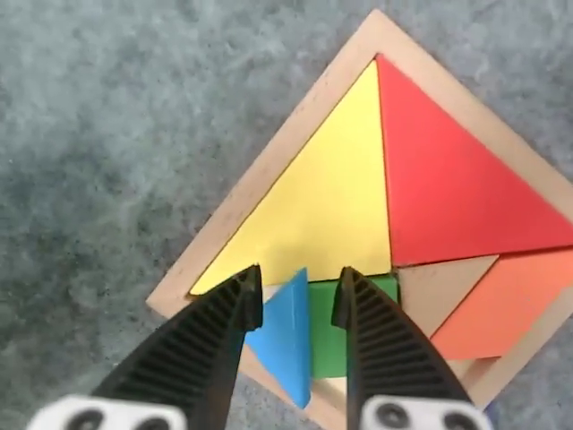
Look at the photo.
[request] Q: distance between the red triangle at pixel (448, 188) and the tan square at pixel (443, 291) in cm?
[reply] approx. 4 cm
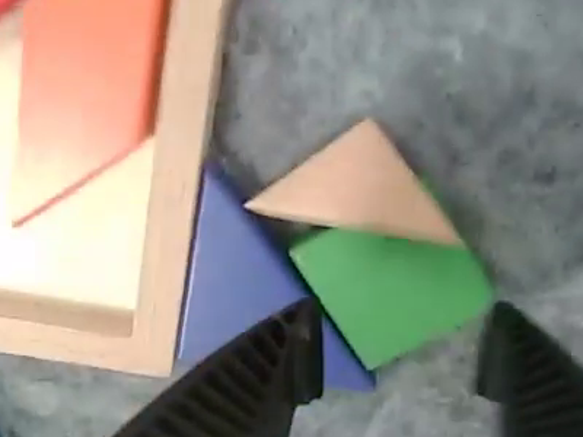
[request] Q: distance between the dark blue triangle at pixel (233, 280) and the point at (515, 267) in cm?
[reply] approx. 7 cm
